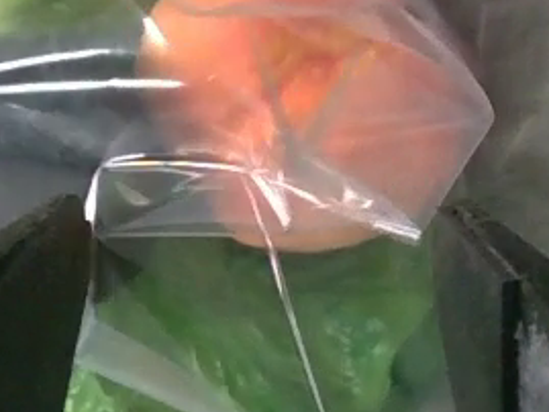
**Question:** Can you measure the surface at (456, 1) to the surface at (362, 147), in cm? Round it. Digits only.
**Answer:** 8

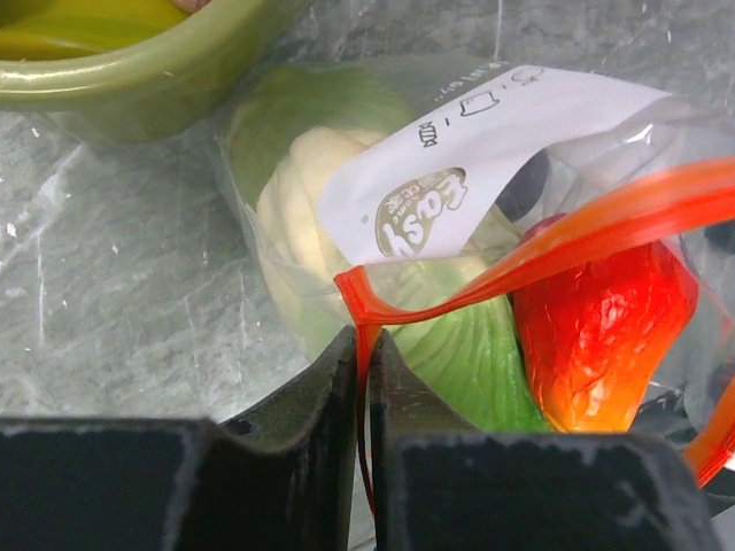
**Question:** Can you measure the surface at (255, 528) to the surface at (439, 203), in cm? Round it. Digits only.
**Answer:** 11

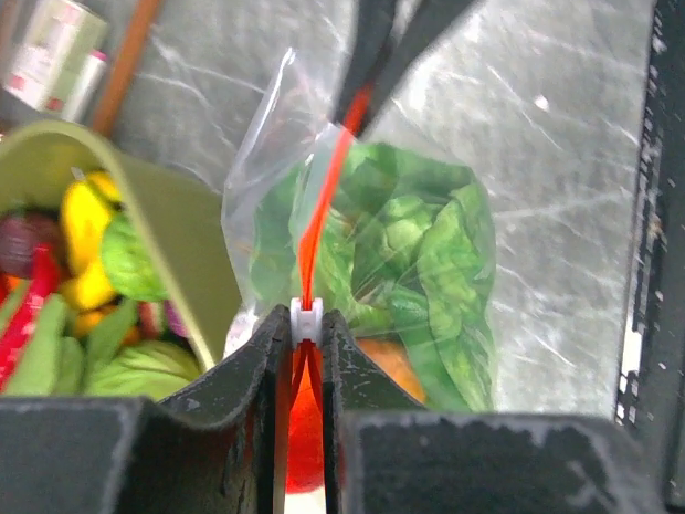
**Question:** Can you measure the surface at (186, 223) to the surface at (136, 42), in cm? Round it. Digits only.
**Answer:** 24

